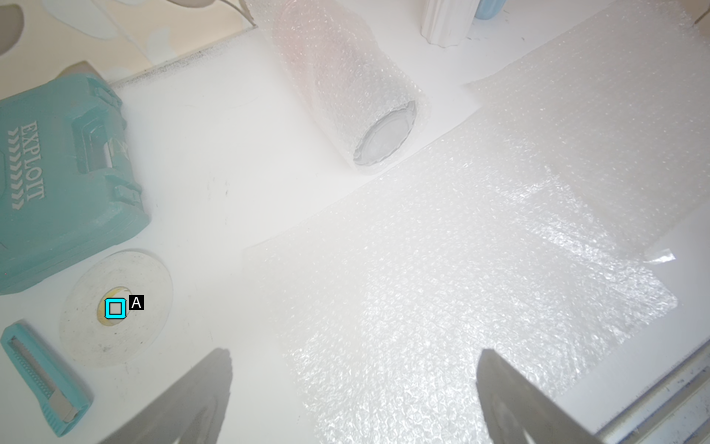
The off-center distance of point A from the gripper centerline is 28.6 centimetres left.
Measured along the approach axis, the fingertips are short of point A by 15.8 centimetres.
